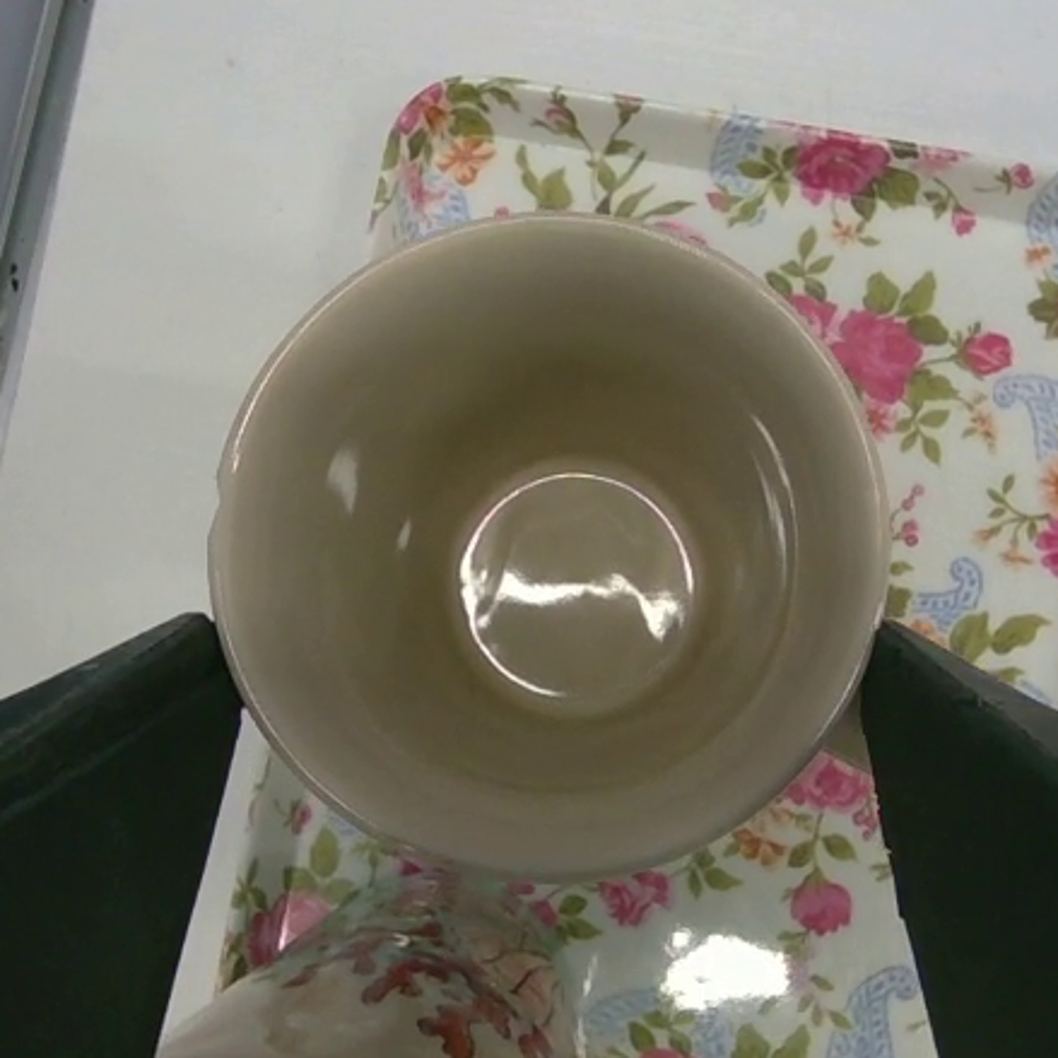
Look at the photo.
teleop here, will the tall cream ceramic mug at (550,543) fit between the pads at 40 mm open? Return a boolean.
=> False
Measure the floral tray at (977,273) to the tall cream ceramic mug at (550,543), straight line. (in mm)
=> 188 mm.
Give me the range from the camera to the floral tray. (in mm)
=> 286 mm.
